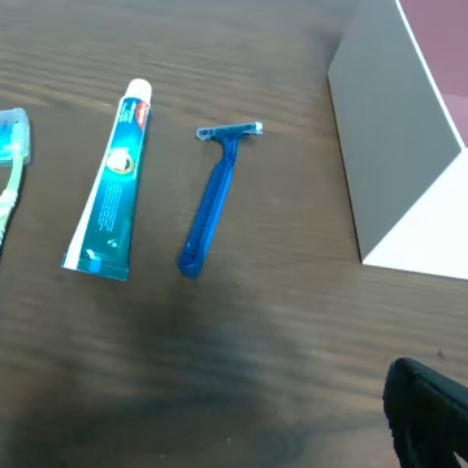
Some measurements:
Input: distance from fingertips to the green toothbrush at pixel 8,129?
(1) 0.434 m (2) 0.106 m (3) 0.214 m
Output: (3)
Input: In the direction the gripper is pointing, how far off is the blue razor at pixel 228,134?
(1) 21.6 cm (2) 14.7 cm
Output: (1)
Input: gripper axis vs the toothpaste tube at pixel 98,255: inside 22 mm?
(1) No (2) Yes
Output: (1)
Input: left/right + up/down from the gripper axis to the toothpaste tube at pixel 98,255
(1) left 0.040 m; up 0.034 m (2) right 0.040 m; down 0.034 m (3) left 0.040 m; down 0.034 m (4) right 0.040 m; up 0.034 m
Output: (3)
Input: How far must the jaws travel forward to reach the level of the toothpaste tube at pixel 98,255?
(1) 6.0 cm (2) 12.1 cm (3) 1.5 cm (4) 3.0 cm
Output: (2)
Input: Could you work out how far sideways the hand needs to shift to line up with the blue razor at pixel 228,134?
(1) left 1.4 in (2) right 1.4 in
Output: (2)
